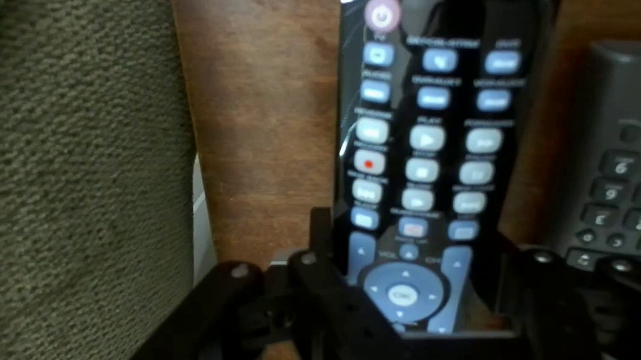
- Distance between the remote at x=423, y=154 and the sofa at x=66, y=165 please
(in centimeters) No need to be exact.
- Close to 11 cm.
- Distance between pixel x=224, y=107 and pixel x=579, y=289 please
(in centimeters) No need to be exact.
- Close to 14 cm.
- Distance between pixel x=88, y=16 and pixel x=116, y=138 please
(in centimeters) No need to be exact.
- Close to 4 cm.
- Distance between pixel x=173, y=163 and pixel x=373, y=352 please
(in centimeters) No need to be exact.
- Close to 14 cm.
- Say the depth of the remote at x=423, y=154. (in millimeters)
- It's about 118 mm away.
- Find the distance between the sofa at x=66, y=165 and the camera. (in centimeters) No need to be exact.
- The camera is 14 cm from the sofa at x=66, y=165.
